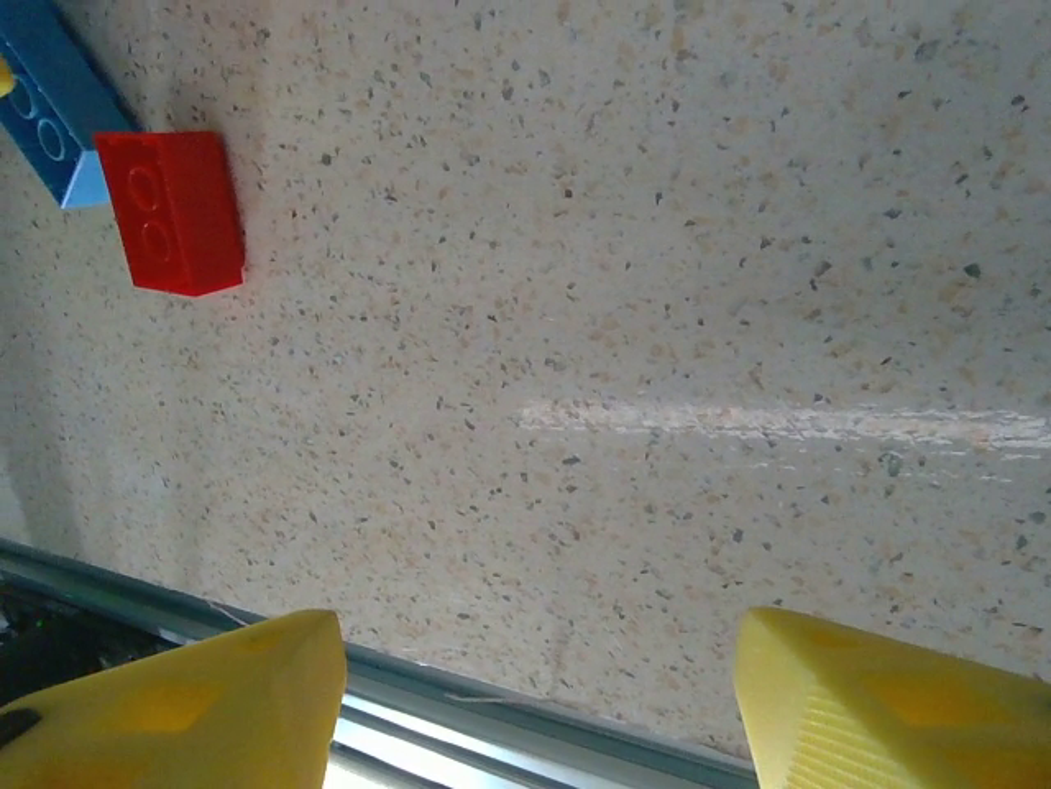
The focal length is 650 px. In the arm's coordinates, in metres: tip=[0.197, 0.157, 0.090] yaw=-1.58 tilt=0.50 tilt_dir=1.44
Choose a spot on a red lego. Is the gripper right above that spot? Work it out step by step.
Red lego: at (169, 184)
Going straight down, the gripper lands at: (695, 425)
Gap right in the picture ≈ -0.153 m
Gap up in the picture ≈ 0.055 m
Picture right, in the arm's axes = (cos(yaw), sin(yaw)) = (cos(-1.58), sin(-1.58)) = (-0.009, -1.000)
Picture up, in the arm's axes = (-sin(yaw), cos(yaw)) = (1.000, -0.009)
Move = gap right × picture right + gap up × picture up = -0.153 × (-0.009, -1.000) + 0.055 × (1.000, -0.009) = (0.056, 0.153) m
Goal = tip + move = (0.197, 0.157) + (0.056, 0.153) = (0.253, 0.310) m
Length of the move = √(0.056² + 0.153²) = 0.163 m
Lined up (within 0.02 m)? 0.163 ≥ 0.02, so no
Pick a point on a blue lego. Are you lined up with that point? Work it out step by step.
Blue lego: at (59, 102)
Going straight down, the gripper lands at: (695, 425)
Gap right in the picture ≈ -0.200 m
Gap up in the picture ≈ 0.078 m
Picture right, in the arm's axes = (cos(yaw), sin(yaw)) = (cos(-1.58), sin(-1.58)) = (-0.009, -1.000)
Picture up, in the arm's axes = (-sin(yaw), cos(yaw)) = (1.000, -0.009)
Move = gap right × picture right + gap up × picture up = -0.200 × (-0.009, -1.000) + 0.078 × (1.000, -0.009) = (0.080, 0.199) m
Goal = tip + move = (0.197, 0.157) + (0.080, 0.199) = (0.277, 0.356) m
Length of the move = √(0.080² + 0.199²) = 0.214 m
Lined up (within 0.02 m)? 0.214 ≥ 0.02, so no
